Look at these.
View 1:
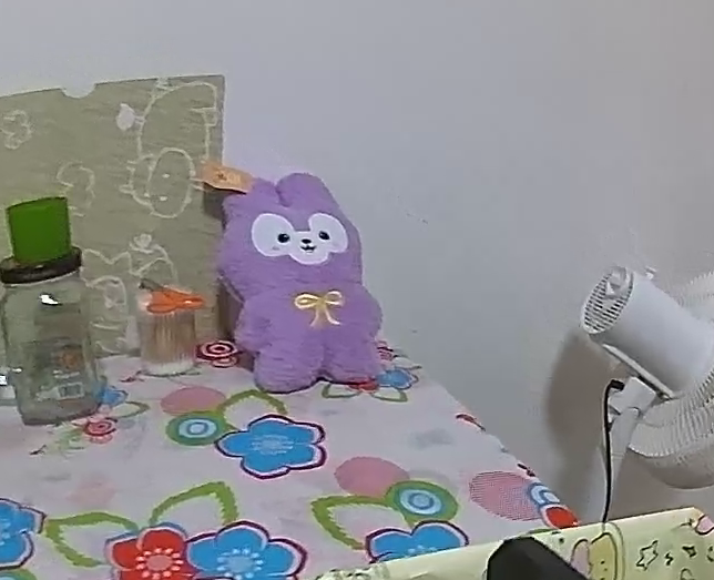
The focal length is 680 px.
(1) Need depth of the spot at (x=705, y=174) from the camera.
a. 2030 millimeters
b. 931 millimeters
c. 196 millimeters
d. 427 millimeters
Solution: b.
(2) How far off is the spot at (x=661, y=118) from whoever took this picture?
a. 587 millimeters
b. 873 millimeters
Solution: b.
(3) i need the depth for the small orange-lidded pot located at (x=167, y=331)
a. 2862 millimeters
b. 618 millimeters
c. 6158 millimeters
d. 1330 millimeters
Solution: b.
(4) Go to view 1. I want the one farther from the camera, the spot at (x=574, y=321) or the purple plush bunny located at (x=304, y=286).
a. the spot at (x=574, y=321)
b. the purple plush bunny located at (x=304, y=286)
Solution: a.
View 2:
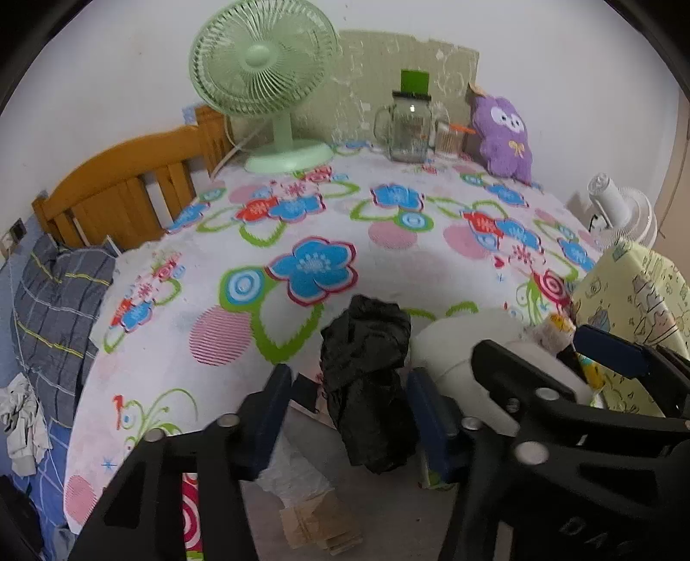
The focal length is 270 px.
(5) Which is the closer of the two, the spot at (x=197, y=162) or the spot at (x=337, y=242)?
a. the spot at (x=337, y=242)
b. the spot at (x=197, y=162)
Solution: a.
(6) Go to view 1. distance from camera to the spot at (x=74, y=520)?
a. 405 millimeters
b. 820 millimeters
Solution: a.
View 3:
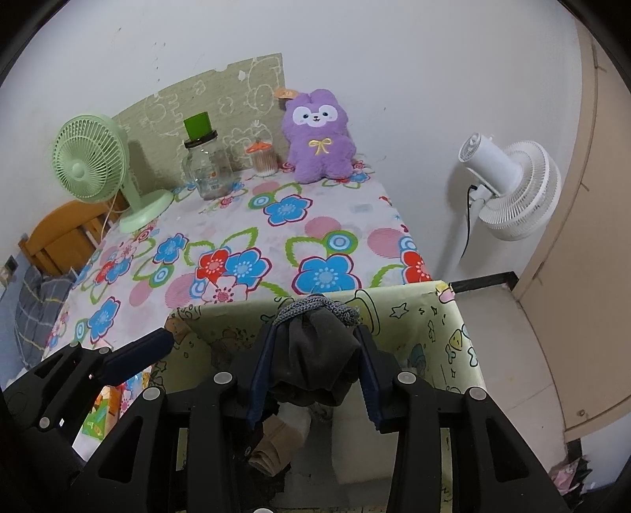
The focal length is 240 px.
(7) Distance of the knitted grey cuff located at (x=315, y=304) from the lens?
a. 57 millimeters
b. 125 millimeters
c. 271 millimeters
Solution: b.
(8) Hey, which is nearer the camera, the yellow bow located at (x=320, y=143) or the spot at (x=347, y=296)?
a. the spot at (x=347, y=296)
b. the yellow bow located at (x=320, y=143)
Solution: a.
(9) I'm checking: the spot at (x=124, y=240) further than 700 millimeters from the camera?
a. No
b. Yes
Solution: a.
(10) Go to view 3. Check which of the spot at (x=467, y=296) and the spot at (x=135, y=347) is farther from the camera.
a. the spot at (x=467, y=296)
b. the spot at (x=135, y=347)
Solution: a.
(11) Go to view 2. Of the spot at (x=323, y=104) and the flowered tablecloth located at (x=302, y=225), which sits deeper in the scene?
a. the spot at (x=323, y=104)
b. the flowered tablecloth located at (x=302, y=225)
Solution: a.
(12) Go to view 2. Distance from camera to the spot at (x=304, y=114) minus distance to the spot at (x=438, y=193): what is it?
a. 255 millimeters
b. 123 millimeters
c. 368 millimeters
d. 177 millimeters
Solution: b.
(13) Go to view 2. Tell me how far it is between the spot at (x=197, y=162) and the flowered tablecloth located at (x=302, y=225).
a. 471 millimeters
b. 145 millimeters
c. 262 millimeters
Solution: a.
